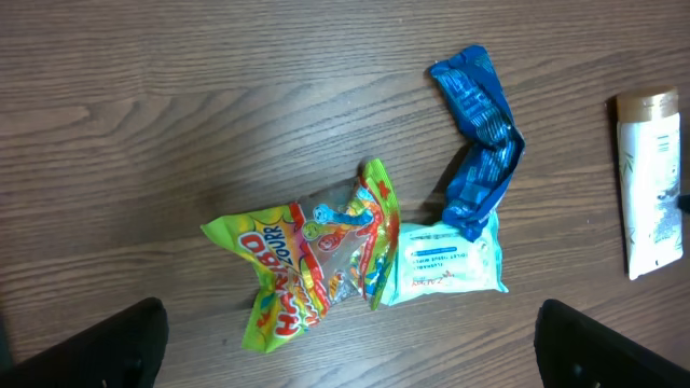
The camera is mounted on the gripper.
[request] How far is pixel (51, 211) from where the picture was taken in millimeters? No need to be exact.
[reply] 291 millimetres.
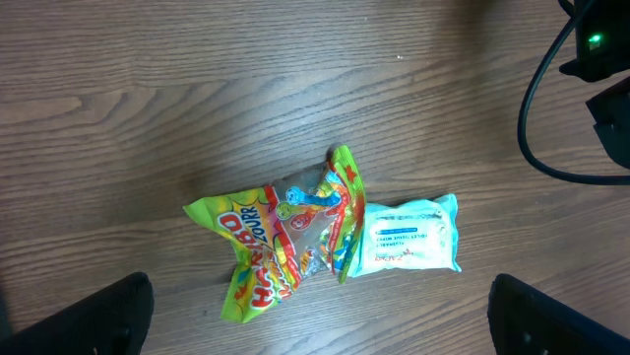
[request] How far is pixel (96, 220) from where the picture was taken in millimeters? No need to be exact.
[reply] 302 millimetres.
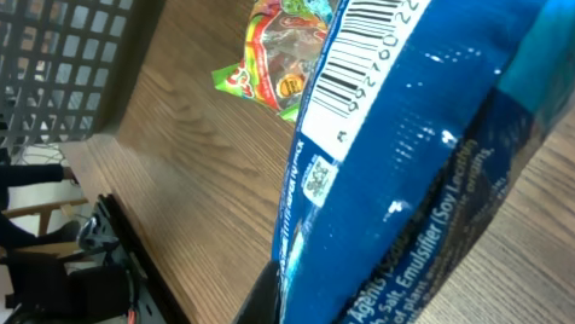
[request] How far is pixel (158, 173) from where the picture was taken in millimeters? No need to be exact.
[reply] 516 millimetres.
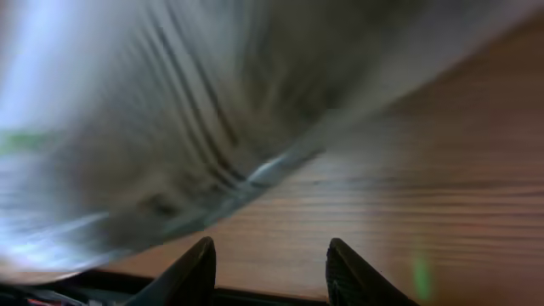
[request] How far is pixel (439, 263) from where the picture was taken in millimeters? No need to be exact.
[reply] 161 millimetres.
